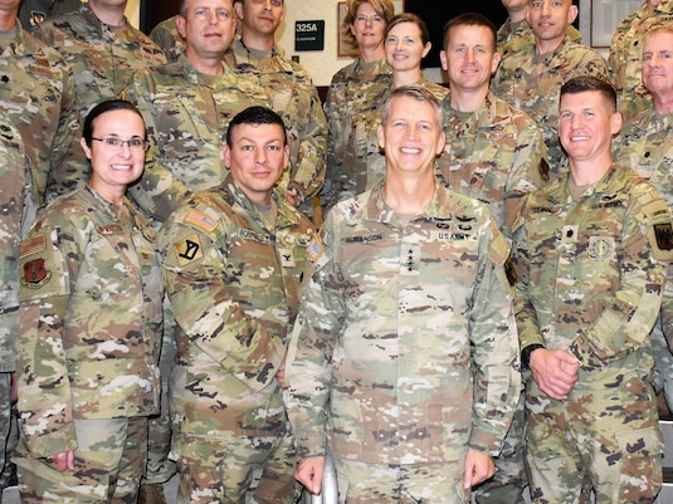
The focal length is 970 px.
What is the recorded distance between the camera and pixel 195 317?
3.09 m

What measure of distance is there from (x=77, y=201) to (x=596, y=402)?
173cm

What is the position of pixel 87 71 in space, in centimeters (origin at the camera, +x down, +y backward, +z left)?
(-73, -400, 99)

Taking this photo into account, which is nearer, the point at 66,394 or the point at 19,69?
the point at 66,394

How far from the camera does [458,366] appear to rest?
2.80 m

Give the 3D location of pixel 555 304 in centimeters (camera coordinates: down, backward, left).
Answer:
(17, -310, -71)

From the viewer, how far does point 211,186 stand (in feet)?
12.0

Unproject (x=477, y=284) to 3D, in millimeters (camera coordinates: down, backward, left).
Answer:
(98, -2850, -419)

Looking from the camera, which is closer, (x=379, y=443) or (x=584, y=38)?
(x=379, y=443)

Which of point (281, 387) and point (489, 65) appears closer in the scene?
point (281, 387)

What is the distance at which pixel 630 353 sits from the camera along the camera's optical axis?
293 centimetres

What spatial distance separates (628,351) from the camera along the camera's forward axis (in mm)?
2918

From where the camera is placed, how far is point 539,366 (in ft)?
9.81

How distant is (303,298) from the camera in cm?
296

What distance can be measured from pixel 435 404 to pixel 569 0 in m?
2.28

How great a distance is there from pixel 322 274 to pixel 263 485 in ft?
2.56

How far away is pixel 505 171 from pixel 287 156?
0.86m

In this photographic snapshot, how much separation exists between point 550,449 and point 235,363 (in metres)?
1.02

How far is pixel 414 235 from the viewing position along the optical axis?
2832 mm

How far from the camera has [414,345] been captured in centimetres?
278

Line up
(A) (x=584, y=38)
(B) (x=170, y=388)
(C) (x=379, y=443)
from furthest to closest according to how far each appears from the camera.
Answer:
1. (A) (x=584, y=38)
2. (B) (x=170, y=388)
3. (C) (x=379, y=443)

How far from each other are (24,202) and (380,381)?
1378 mm

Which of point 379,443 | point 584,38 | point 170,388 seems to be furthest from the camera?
point 584,38
